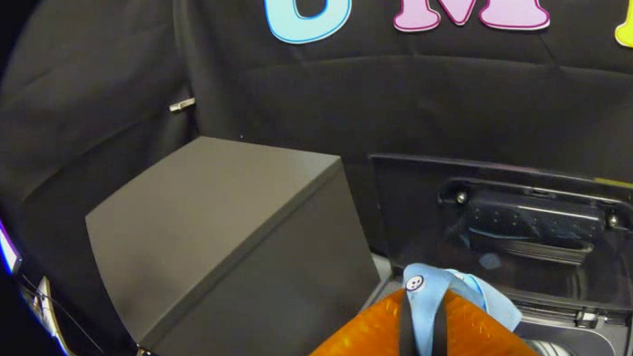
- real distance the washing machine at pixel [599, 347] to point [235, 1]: 1221 millimeters
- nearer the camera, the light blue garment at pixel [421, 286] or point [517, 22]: The light blue garment at pixel [421, 286]
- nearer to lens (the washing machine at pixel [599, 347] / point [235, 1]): The washing machine at pixel [599, 347]
